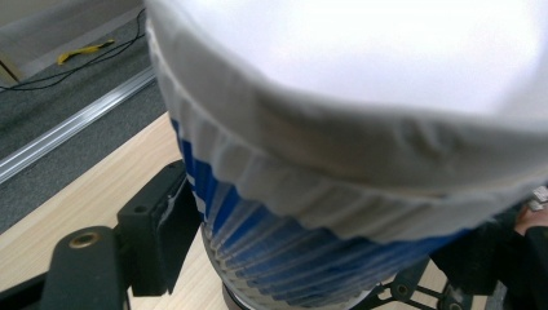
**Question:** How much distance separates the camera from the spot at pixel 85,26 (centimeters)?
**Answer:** about 150.5 cm

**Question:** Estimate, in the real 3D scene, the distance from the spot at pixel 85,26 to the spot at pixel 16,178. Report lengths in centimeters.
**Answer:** about 91.0 cm

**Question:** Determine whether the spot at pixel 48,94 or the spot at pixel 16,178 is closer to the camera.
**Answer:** the spot at pixel 16,178

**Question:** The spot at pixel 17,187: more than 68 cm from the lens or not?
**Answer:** yes

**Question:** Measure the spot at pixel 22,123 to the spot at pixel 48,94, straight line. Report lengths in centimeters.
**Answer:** about 17.0 cm

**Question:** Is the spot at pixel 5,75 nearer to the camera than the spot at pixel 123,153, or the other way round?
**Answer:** the spot at pixel 123,153

